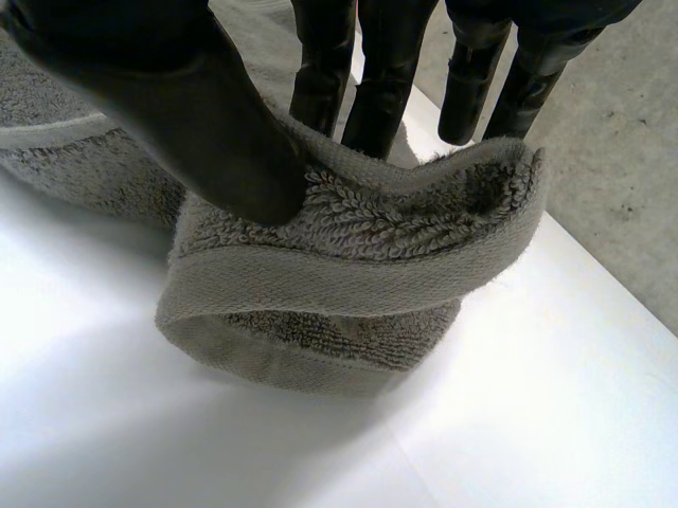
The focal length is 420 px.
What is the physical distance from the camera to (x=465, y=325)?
0.316 metres

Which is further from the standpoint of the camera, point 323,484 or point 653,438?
point 653,438

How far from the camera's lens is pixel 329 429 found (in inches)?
7.67

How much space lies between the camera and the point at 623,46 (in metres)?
0.557

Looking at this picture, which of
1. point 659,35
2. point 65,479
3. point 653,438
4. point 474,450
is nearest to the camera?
point 65,479

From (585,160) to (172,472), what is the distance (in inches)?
25.64

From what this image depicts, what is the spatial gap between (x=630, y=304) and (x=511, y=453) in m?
0.399

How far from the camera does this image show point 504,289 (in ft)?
1.272

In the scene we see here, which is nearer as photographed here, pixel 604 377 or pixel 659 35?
pixel 604 377

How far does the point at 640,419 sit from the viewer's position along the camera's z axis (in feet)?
1.153

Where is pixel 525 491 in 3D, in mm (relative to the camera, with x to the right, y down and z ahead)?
(109, 138, 236)

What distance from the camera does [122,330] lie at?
0.178m

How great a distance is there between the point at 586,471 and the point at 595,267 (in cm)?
37.0

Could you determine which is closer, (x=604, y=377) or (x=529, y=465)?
(x=529, y=465)

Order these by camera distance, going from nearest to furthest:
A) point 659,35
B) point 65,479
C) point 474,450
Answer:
point 65,479 → point 474,450 → point 659,35

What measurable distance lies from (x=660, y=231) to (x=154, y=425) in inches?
25.23

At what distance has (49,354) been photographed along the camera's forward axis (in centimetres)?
15.9

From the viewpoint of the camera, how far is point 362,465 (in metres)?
0.193

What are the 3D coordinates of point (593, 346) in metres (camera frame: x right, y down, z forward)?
(0.249, 0.093, 0.399)

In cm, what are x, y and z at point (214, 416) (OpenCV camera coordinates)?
(-5.0, 6.9, 17.3)

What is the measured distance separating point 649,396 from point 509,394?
0.208 meters

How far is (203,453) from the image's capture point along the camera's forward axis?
16.2 cm

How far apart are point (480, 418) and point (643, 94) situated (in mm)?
531
